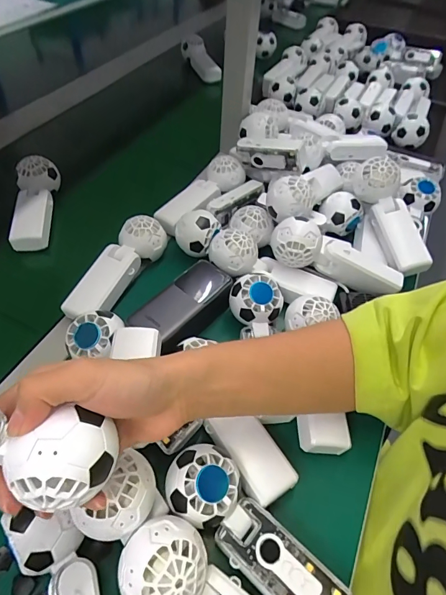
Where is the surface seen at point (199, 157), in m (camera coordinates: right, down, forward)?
(-0.072, -0.422, 1.125)

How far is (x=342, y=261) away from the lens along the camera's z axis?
0.462 meters

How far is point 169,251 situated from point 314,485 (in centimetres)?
33.6

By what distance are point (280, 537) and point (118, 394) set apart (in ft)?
0.661

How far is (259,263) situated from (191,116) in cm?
69.7

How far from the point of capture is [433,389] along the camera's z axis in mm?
292

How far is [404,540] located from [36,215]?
0.564 metres

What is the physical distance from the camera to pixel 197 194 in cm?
56.3

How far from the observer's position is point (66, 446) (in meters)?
0.208

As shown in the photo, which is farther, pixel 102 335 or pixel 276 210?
pixel 276 210

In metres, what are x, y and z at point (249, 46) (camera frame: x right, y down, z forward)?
(0.043, -0.405, 0.602)

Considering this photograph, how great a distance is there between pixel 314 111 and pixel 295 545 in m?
0.713

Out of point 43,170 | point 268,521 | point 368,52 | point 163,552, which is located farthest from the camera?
point 368,52

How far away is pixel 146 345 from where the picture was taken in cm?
36.9

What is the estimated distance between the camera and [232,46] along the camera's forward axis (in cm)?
59.8

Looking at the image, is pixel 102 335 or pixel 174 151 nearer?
pixel 102 335

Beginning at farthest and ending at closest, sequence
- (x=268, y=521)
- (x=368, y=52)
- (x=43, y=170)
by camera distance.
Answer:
1. (x=368, y=52)
2. (x=43, y=170)
3. (x=268, y=521)

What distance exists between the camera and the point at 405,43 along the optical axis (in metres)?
0.883

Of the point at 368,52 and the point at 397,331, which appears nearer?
the point at 397,331

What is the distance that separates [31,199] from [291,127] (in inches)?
17.32

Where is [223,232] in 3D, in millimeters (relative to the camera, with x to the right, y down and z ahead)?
(1, -82, 471)

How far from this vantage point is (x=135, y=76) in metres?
0.947

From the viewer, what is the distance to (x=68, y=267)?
568 millimetres
